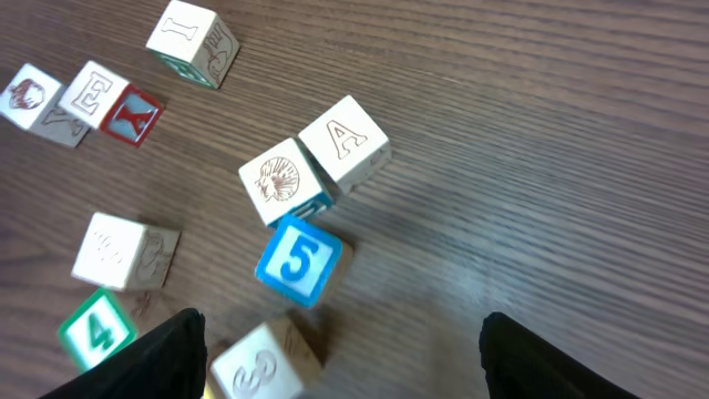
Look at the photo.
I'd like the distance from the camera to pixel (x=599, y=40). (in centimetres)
18.5 centimeters
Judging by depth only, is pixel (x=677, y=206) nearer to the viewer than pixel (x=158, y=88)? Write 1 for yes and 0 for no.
1
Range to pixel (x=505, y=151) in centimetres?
18.0 centimeters
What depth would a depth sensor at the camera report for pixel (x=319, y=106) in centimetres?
20.0 centimeters
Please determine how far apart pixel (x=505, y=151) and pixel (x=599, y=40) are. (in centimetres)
7.8 centimeters
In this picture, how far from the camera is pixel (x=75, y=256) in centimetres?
20.2 centimeters
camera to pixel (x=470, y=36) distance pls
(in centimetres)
19.6 centimeters
